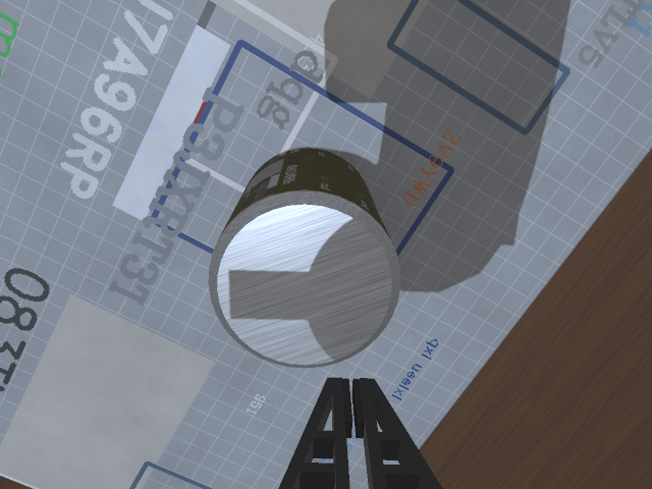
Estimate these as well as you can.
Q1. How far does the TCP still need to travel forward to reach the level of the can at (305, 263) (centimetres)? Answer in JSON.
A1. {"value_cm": 6.4}

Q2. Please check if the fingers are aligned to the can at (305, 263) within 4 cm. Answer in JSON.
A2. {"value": true}

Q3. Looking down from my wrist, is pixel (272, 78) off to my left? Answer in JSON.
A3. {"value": true}

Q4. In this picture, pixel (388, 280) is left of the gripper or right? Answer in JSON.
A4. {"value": "right"}

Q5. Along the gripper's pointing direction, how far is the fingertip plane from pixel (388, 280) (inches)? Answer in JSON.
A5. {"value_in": 2.5}

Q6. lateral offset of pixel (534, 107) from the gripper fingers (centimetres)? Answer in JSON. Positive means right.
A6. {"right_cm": 10.9}

